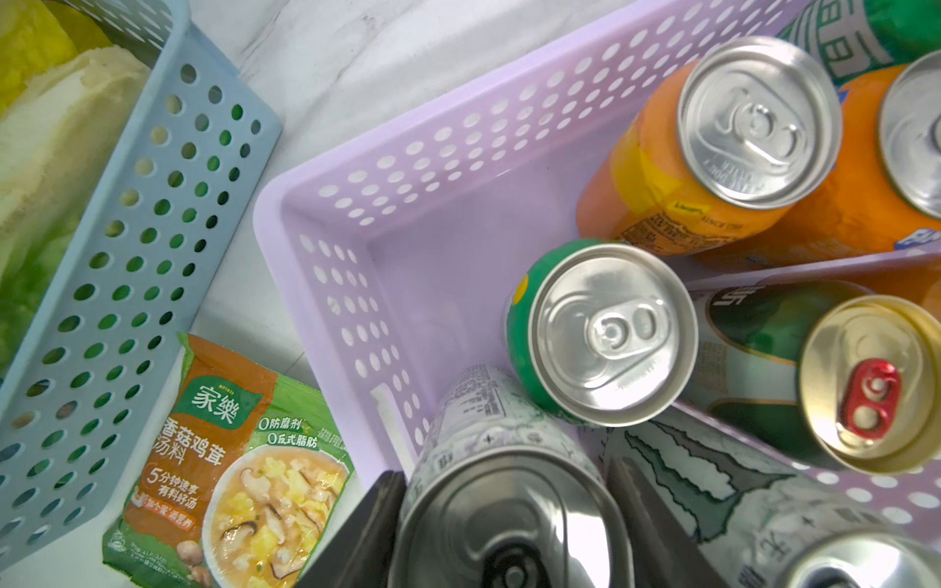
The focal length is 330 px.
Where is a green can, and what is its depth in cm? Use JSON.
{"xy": [599, 309], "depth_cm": 10.5}
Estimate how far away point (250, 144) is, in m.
0.195
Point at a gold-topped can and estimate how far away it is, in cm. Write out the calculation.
Pixel: (818, 368)
Opposite edges: (806, 462), (825, 281)
Size in pixels = sqrt((825 - 806)**2 + (462 - 281)**2) = 182 px
Real size ~ 6.0 cm
Distance = focal length * real size / size in pixels = 330 * 6.0 / 182 = 10.9 cm
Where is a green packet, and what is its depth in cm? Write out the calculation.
Pixel: (246, 472)
Opposite edges: (149, 454), (327, 522)
Size in pixels = sqrt((327 - 149)**2 + (522 - 454)**2) = 191 px
Real size ~ 11.5 cm
Distance = focal length * real size / size in pixels = 330 * 11.5 / 191 = 19.9 cm
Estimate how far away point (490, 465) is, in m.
0.070
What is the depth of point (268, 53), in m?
0.216
